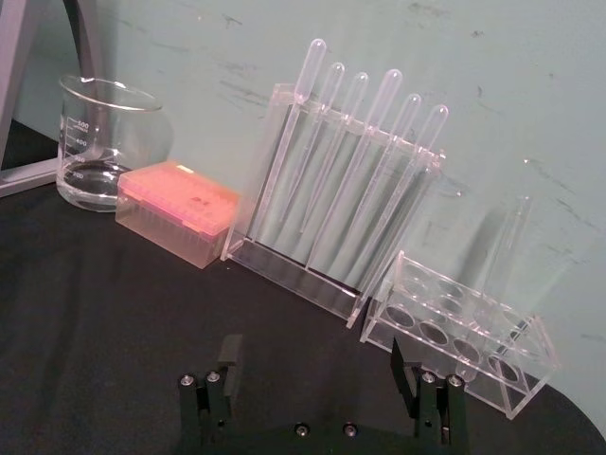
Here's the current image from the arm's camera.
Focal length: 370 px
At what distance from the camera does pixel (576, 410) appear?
38.0 cm.
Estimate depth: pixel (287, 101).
Maybe 36.8 cm.
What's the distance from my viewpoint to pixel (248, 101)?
It's about 39.9 cm away.
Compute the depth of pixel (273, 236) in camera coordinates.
It's 44.3 cm away.
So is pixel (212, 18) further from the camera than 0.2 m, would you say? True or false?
true
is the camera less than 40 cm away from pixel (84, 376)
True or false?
true
